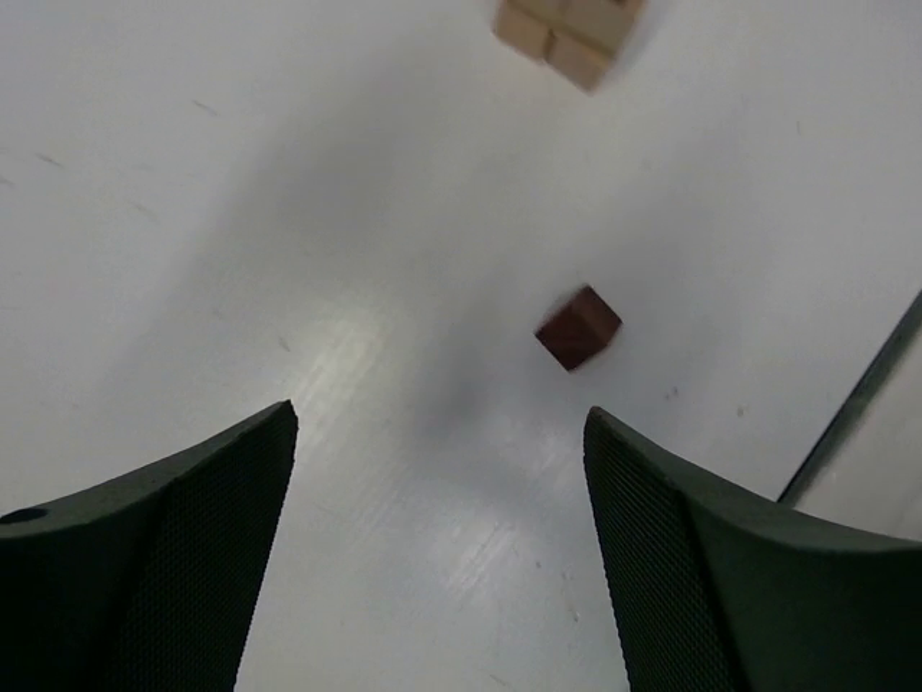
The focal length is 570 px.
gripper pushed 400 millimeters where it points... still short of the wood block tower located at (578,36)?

no

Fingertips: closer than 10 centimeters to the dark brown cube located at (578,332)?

no

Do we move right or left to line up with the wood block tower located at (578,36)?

Easy: right.

